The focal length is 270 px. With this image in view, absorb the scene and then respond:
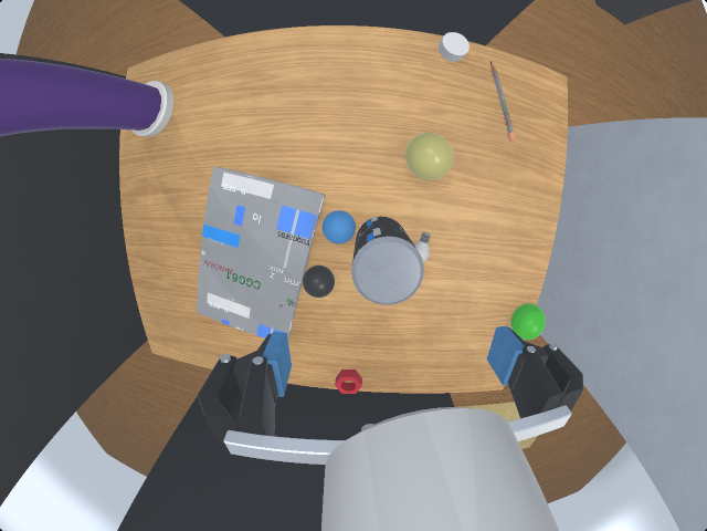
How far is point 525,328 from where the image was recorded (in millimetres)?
337

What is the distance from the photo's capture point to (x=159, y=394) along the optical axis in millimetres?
1793

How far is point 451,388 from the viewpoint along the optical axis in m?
0.438

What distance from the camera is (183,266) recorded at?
0.383 meters

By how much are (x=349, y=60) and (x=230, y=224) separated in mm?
269

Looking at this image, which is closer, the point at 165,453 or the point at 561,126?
the point at 561,126

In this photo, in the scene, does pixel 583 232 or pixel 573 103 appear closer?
pixel 583 232

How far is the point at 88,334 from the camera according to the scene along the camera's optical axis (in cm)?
32.5

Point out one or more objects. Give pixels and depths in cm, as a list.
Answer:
- bulb [423, 246]: 33.6 cm
- nut [348, 386]: 43.0 cm
- ball [338, 227]: 31.2 cm
- book [254, 250]: 35.7 cm
- can [386, 262]: 23.8 cm

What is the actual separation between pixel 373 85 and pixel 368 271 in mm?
235

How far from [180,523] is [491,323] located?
704 millimetres

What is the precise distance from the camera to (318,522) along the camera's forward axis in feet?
1.193

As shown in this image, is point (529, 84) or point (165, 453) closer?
point (529, 84)

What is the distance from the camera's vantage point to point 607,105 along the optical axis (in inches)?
36.56

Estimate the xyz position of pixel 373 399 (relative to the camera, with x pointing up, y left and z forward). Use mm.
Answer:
(-384, -59, 720)

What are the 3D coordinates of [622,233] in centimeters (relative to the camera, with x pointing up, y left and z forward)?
(6.4, -55.0, 36.5)

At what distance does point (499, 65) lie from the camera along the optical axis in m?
0.267

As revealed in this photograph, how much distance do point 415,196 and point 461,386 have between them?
1.124 ft
